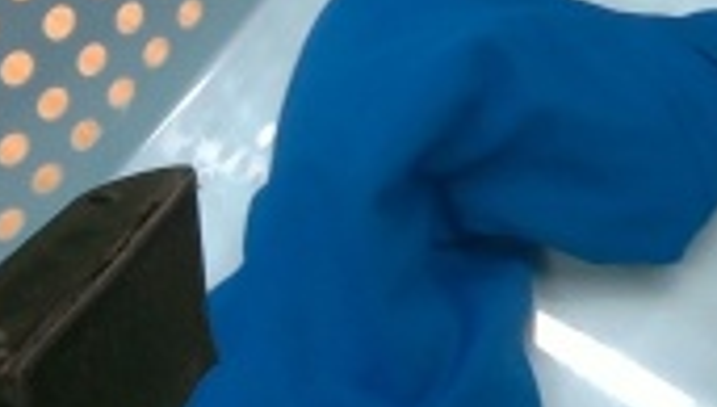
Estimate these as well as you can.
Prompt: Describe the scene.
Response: A crumpled blue cloth lies across a shiny, pale surface. A dark, blocky object is at the lower left, and a grey area with rows of orange dots fills the upper left corner. The picture is somewhat blurry.

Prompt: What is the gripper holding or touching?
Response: The dark piece at the lower left, which may be part of the gripper, is right beside the blue cloth, but it's unclear whether it is touching or holding it.

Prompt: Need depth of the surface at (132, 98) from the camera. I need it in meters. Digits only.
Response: 0.259

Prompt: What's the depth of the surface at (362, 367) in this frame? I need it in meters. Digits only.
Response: 0.185

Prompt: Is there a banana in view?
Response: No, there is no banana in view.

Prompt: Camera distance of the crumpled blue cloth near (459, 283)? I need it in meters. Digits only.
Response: 0.210

